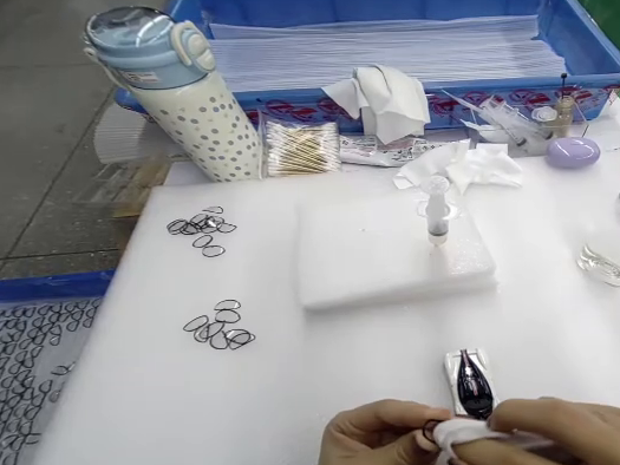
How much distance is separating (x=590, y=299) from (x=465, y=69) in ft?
1.635

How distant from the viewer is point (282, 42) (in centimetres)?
70.6

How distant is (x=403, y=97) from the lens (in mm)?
413

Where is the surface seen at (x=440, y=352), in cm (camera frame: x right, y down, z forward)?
(9.3, 11.9, 25.9)

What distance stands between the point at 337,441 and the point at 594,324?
0.712ft

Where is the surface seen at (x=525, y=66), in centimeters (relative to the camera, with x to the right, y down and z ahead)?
(31.0, -32.7, 54.3)

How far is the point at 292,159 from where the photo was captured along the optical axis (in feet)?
1.525

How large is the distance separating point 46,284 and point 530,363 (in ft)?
2.185

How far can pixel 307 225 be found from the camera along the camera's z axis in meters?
0.341

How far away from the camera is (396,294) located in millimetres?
275

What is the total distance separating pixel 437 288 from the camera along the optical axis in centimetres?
26.8

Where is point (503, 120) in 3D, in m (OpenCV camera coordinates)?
(0.204, -0.164, 0.397)

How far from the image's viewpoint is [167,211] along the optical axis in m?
0.458

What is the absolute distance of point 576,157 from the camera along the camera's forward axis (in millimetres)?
355

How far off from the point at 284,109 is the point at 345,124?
0.068m

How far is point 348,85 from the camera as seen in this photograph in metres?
0.440
